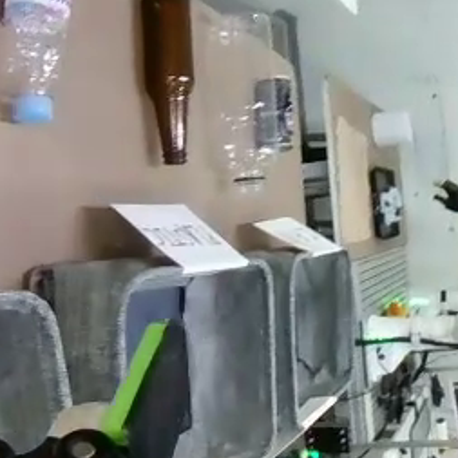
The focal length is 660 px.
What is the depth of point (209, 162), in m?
0.827
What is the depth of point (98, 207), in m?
0.597
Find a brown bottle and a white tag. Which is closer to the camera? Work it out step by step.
Brown bottle: at (167, 33), depth ≈ 68.4 cm
White tag: at (192, 245), depth ≈ 60.0 cm
Comparison: 60.0 < 68.4
Closer to the camera: white tag
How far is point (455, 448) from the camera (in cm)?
272.0
